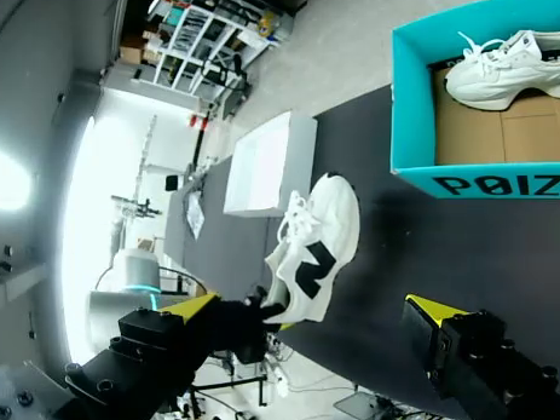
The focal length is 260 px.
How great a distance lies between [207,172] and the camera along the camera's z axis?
63.88 inches

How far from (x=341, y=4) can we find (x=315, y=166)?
252.2 centimetres

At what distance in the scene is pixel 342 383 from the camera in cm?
134.4

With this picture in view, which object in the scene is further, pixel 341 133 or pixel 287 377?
pixel 287 377

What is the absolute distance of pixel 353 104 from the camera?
0.618 metres

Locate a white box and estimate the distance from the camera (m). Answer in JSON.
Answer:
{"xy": [270, 160], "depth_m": 0.917}

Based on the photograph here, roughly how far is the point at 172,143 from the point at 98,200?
6.042 ft

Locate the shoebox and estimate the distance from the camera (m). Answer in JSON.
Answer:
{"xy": [530, 172], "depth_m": 0.174}

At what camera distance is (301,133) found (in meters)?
0.697

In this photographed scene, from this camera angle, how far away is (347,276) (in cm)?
54.9

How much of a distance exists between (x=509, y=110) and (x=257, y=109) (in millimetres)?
3144

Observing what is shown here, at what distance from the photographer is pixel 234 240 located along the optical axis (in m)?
1.089

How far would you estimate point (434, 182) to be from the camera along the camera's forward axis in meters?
0.310

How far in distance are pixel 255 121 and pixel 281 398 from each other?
303.6 centimetres

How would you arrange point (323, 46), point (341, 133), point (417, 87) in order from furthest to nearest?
point (323, 46)
point (341, 133)
point (417, 87)

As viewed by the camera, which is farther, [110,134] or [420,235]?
[110,134]

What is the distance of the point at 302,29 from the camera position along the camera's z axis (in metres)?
2.584

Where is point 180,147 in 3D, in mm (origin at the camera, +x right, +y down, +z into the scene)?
(-2020, -1243, 4792)

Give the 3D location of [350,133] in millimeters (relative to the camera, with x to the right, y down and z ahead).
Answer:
(175, -195, 615)
